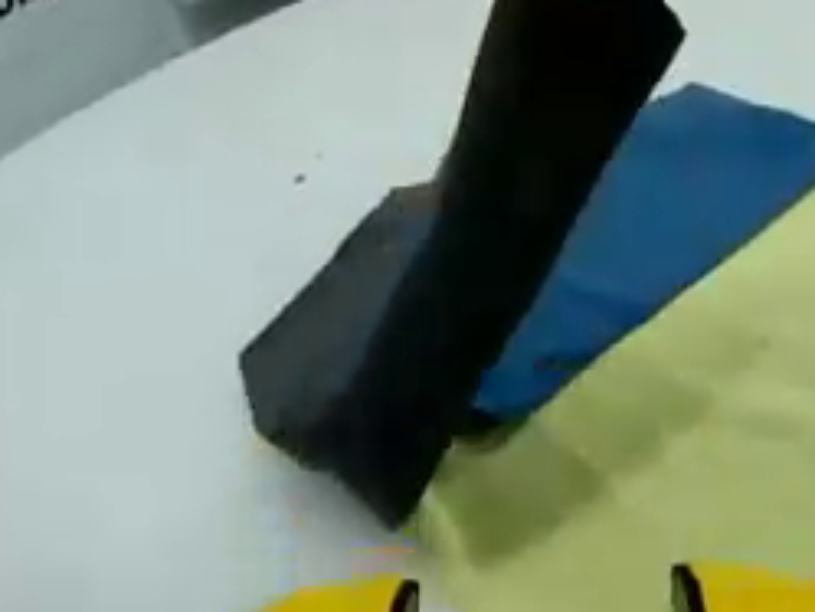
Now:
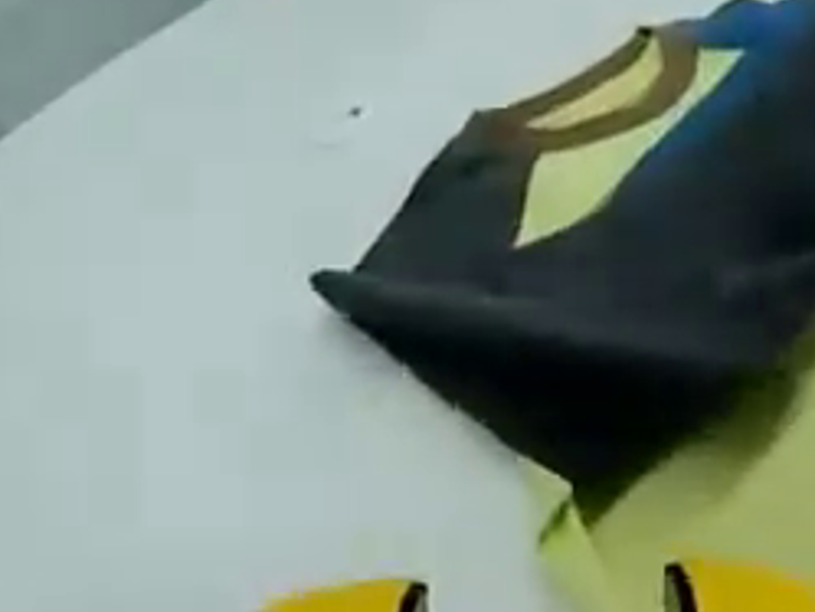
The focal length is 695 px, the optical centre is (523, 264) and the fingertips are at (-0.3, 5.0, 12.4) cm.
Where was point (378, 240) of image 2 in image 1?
[310, 286]
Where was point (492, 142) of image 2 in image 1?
[403, 215]
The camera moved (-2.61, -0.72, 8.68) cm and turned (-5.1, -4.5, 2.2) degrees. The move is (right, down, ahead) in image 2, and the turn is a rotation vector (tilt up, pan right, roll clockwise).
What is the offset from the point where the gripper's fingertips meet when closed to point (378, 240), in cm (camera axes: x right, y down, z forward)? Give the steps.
Match in image 1: (310, 286)
Lens distortion: too large to triangulate
Depth by eye ≈ 31.0 cm
Right of the camera = (x − centre x) × depth / focal length = (378 − 523) × 31.0 / 695 = -6.5 cm
Down from the camera = (y − centre y) × depth / focal length = (240 − 264) × 31.0 / 695 = -1.1 cm
From the fingertips = (right, down, depth) − fingertips = (-6.5, -1.1, 31.0) − (-0.3, 5.0, 12.4) = (-6.2, -6.1, 18.6) cm
Would the fingertips close on that exact spot? no
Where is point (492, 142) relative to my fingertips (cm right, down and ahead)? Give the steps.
Match in image 1: (403, 215)
Lens distortion: small
Without the rotation = (403, 215) rotated by (5.1, 4.5, -2.2) degrees = (455, 157)
Parallax in x = 455 − 492 = -37 px
Pixels from centre = 455 − 523 = -68 px
Depth = (focal length × move right − pixels from centre × move ahead) / parallax = (695 × (-2.61) − (-68) × 8.68) / (-37) = (-1813.95 − (-590.24)) / (-37) = -1223.71 / (-37) = 33.1 cm
Right of the camera = (x − centre x) × depth / focal length = (492 − 523) × 33.1 / 695 = -1.5 cm
Down from the camera = (y − centre y) × depth / focal length = (142 − 264) × 33.1 / 695 = -5.8 cm
From the fingertips = (right, down, depth) − fingertips = (-1.5, -5.8, 33.1) − (-0.3, 5.0, 12.4) = (-1.2, -10.8, 20.7) cm
Would the fingertips close on that exact spot? no
